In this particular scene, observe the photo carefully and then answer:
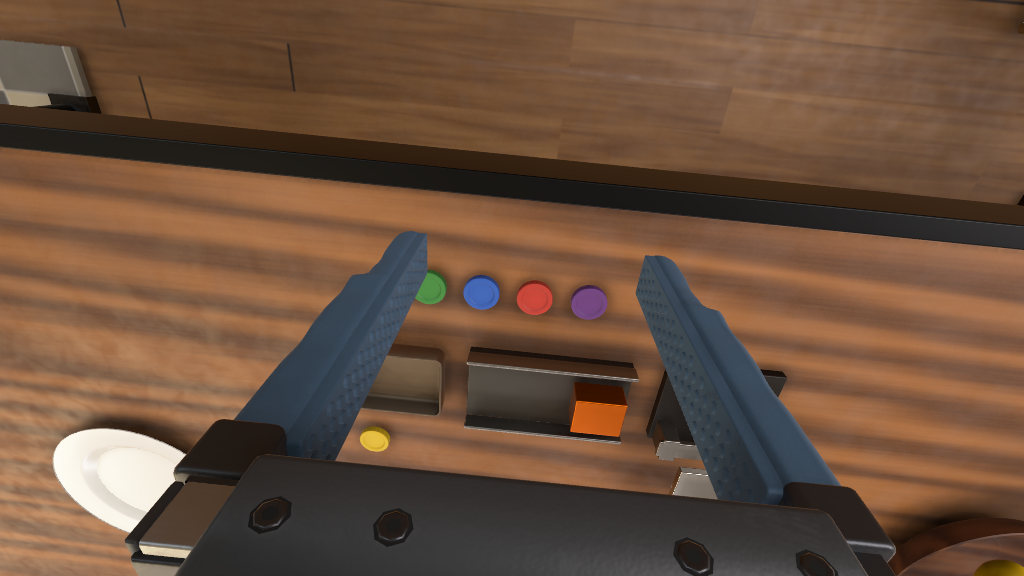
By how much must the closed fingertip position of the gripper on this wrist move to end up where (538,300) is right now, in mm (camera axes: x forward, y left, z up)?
(324, -21, -23)

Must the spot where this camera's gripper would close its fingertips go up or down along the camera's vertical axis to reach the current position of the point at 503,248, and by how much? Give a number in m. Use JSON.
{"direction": "up", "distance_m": 0.033}

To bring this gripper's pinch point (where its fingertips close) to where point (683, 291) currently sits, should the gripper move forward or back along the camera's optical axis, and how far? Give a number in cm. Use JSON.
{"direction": "back", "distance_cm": 2.9}

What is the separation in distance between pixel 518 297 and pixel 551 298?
0.037 metres

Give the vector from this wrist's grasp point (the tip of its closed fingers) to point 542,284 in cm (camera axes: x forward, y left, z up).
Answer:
(31.5, -2.5, -0.5)

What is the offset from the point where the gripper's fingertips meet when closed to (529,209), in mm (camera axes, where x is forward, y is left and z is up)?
(285, -10, 72)

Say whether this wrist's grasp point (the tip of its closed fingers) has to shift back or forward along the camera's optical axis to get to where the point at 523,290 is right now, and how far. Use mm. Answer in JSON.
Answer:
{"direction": "forward", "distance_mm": 317}

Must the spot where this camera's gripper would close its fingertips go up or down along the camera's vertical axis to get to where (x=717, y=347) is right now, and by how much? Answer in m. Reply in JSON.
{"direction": "down", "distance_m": 0.024}

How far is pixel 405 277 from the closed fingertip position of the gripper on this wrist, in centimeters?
5.2

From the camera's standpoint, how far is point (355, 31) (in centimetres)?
116.0

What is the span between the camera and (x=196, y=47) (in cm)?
119.8

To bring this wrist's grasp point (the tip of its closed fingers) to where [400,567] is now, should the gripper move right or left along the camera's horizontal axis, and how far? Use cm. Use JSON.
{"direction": "left", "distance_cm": 2.1}

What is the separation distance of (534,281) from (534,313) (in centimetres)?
3.8

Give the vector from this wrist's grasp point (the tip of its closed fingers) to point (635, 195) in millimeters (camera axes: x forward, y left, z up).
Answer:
(267, -114, 82)

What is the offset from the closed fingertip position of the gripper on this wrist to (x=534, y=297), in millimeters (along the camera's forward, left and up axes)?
(322, -17, -20)

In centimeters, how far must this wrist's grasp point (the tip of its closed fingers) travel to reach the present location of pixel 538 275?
32.0

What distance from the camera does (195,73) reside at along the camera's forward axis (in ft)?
4.031

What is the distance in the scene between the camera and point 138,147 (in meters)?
0.439

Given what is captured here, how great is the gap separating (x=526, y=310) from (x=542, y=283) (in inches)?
1.45

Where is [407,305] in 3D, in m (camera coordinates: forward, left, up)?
(0.144, 0.034, -0.006)
